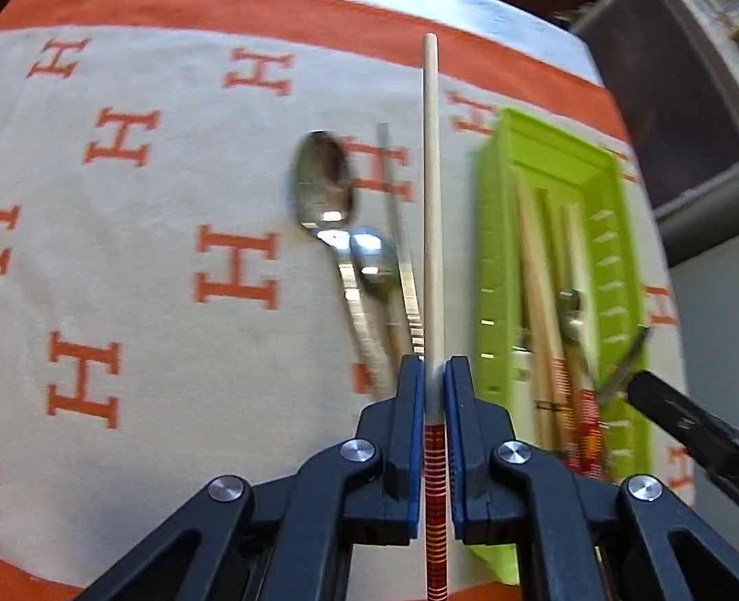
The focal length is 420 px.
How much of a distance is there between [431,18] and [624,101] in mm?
586

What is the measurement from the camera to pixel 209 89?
9.76 inches

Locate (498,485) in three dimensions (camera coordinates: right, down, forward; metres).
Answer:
(0.024, 0.038, 0.076)

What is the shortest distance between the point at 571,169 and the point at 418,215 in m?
0.146

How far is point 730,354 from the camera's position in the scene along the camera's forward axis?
47.9 centimetres

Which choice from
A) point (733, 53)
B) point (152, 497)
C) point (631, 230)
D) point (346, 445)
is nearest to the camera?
point (346, 445)

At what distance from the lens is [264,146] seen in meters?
0.249

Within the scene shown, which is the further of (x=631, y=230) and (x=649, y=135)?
(x=649, y=135)

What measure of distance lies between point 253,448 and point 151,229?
0.131m

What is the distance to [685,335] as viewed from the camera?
1.872 feet

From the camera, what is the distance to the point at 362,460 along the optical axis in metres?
0.081

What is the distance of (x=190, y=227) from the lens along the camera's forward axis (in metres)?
0.222

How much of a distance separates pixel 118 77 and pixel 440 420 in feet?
0.978

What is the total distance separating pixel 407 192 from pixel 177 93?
17.5cm

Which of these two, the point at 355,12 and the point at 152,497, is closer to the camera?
the point at 152,497

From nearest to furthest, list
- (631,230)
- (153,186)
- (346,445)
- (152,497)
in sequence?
(346,445) → (152,497) → (153,186) → (631,230)

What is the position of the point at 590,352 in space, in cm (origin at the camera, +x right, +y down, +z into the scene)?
(14.6, 3.7, 25.3)

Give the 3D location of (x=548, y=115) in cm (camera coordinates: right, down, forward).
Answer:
(16.6, -17.3, 34.2)

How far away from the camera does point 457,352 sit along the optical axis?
24.8 cm

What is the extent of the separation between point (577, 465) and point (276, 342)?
0.194 m

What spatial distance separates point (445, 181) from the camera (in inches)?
11.07

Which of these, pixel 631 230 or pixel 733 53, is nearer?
pixel 631 230

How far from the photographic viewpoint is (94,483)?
0.555ft
